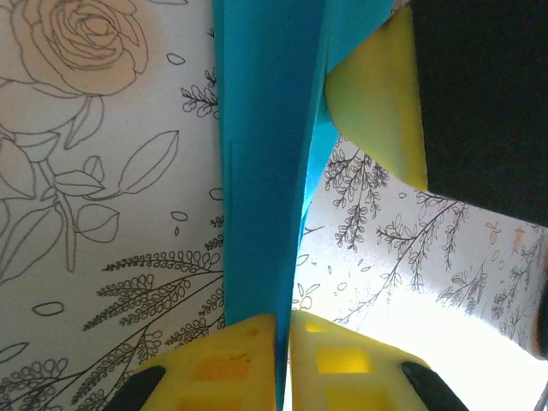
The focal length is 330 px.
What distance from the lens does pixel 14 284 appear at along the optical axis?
0.068 meters

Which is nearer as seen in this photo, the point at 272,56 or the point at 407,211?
the point at 272,56

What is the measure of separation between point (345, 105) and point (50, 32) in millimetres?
68

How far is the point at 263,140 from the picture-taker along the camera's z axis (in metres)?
0.094

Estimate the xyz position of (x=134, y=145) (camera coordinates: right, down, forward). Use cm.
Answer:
(-3.5, -1.5, 8.1)

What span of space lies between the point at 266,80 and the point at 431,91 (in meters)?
0.047

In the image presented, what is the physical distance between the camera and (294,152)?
0.311ft

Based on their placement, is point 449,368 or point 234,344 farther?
point 449,368

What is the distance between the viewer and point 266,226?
3.76 inches

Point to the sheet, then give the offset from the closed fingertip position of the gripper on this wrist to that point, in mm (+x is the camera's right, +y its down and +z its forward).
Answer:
(265, 172), offset (-5, -44, 1)

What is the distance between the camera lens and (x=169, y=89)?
0.279 feet

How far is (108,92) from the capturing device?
7.7cm

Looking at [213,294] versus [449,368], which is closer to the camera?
[213,294]

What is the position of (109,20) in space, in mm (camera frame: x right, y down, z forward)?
(-39, -43, 76)

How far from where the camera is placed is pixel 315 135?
9.6 cm

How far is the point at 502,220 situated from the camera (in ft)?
0.684

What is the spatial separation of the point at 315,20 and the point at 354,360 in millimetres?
89

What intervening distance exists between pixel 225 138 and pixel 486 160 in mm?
62
